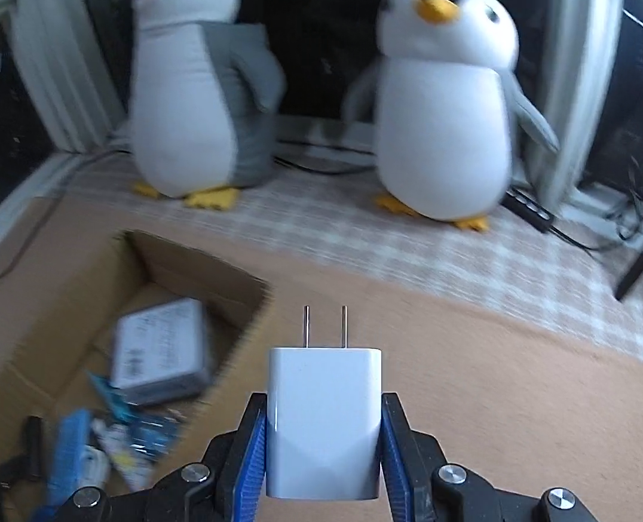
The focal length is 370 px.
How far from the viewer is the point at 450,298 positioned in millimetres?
266

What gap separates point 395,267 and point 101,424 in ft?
0.84

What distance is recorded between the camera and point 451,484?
0.07 m

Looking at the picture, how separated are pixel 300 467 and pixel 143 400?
0.543ft

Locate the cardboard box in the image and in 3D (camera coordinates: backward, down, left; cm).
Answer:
[196, 276], at (-25.7, 1.0, 9.1)

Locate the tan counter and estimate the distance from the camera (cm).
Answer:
[530, 432], 18.9 cm

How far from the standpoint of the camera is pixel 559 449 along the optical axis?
0.18m

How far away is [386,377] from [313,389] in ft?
0.47

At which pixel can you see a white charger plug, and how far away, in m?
(324, 420), 0.097 m

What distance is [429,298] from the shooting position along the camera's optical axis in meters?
0.27

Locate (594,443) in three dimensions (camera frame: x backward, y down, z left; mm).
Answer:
(-173, 114, -183)

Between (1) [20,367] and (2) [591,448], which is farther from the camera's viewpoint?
(1) [20,367]

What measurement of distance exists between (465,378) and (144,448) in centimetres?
21.5

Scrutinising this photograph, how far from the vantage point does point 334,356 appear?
0.10m

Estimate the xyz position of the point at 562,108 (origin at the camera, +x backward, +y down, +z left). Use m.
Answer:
(-0.258, -0.143, -0.211)

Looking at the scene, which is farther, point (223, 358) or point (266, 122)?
point (266, 122)

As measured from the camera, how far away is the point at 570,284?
263mm

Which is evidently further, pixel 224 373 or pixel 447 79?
pixel 447 79

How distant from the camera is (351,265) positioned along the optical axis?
30.2cm

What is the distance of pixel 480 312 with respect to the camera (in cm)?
25.4
